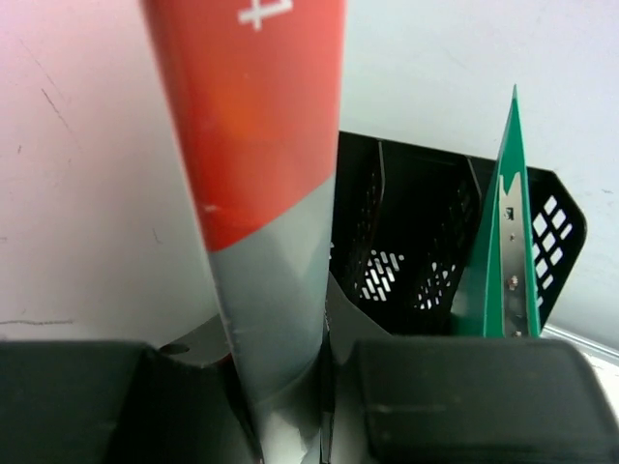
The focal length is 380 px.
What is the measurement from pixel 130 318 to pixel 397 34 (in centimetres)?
45.5

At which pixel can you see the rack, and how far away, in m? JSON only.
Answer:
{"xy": [415, 242], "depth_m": 0.444}

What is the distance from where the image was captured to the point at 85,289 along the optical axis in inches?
12.37

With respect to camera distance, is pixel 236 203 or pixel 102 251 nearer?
pixel 236 203

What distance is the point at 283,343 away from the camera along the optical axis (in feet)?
0.244

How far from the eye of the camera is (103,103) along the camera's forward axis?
27.5 cm

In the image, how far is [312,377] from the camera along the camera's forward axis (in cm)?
8.6

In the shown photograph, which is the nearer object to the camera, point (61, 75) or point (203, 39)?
point (203, 39)

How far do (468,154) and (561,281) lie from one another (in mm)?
244

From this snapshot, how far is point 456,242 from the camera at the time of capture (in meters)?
0.361

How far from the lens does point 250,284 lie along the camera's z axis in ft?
0.211

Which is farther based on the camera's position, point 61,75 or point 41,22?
point 61,75

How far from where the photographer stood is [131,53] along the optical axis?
28.4 cm

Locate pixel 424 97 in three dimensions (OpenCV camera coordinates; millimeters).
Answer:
(148, -185, 496)

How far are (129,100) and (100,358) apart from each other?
315 mm

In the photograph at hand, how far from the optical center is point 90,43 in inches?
9.87

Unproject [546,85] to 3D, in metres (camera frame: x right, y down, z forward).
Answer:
(0.272, -0.176, 0.433)

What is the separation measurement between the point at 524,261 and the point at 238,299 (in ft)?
0.545
